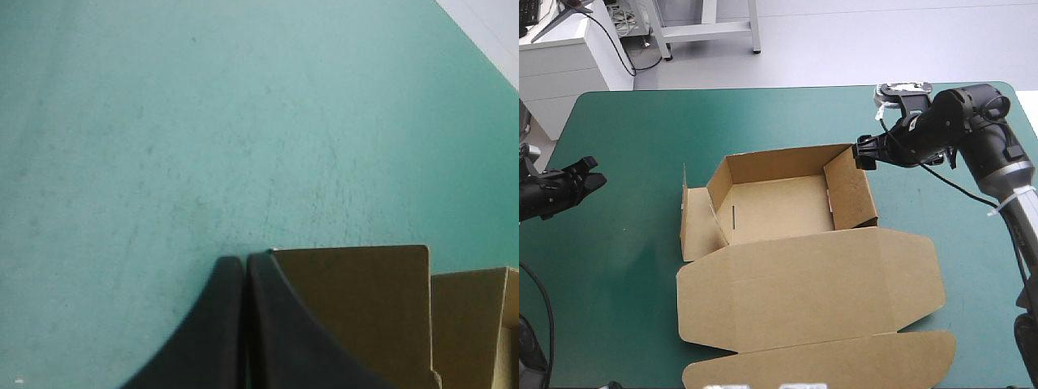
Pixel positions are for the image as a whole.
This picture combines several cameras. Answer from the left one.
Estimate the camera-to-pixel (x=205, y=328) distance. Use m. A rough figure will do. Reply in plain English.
It's about 0.09 m away.
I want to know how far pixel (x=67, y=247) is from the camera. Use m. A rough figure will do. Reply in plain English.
Roughly 0.25 m.
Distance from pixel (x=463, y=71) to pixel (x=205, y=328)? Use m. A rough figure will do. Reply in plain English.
approx 0.58 m
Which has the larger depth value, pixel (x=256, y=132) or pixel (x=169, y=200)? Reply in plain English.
That's pixel (x=256, y=132).
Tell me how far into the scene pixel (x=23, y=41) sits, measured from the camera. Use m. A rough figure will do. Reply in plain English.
0.25 m from the camera.
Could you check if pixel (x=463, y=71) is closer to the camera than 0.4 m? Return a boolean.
false
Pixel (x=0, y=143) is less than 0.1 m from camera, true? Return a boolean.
false
